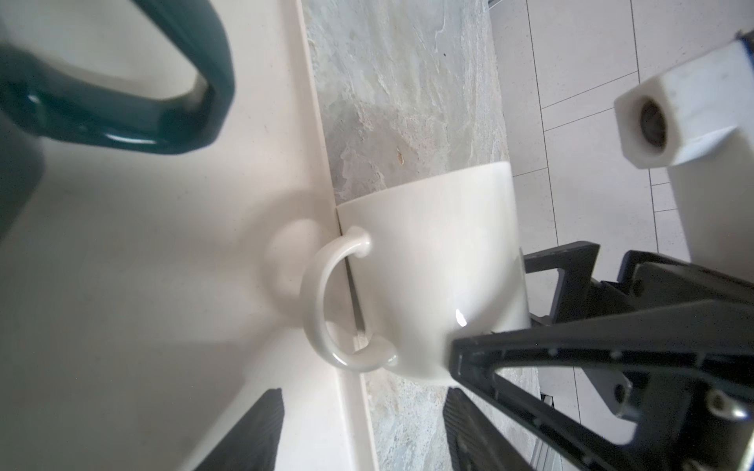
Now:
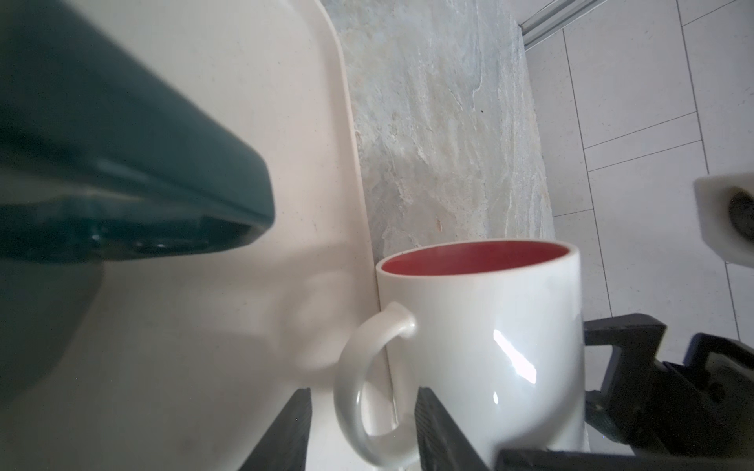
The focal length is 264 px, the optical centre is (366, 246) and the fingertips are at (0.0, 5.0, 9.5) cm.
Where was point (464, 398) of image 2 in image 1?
[417, 298]
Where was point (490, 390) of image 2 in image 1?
[439, 288]
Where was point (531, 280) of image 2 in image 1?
[471, 179]
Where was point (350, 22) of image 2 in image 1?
out of view
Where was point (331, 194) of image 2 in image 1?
[283, 99]
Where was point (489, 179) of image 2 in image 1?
[451, 124]
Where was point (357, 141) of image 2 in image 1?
[311, 51]
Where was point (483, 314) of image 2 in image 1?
[431, 215]
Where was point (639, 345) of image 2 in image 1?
[579, 265]
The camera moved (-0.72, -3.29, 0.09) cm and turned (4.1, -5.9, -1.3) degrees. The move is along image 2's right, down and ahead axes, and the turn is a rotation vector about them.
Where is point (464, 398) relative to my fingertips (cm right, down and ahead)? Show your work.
Same point in image 1: (417, 298)
Lens distortion: small
Corrected for the turn = (417, 298) rotated by (-4.1, 5.9, 1.3) degrees = (446, 321)
Parallax in y = 321 - 398 = -77 px
Pixels from centre = 321 - 246 = 75 px
Depth = (focal length * move down - pixels from centre * move ahead) / parallax = (264 * (-3.29) - 75 * 0.09) / (-77) = (-868.56 - 6.75) / (-77) = -875.31 / (-77) = 11.4 cm
Right of the camera ~ 4.2 cm
Down from the camera ~ 6.1 cm
Offset = (right, down, depth) - fingertips = (4.2, 6.1, 11.4) - (0.0, 5.0, 9.5) = (4.2, 1.1, 1.9) cm
If I closed now, would that point be between the fingertips? no
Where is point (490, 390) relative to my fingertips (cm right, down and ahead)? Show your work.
Same point in image 1: (439, 288)
Lens distortion: small, but non-square pixels can throw off triangulation
Depth by eye ~ 10.8 cm
Right of the camera ~ 5.1 cm
Down from the camera ~ 5.5 cm
Offset = (right, down, depth) - fingertips = (5.1, 5.5, 10.8) - (0.0, 5.0, 9.5) = (5.1, 0.5, 1.3) cm
If I closed now, would that point be between the fingertips? no
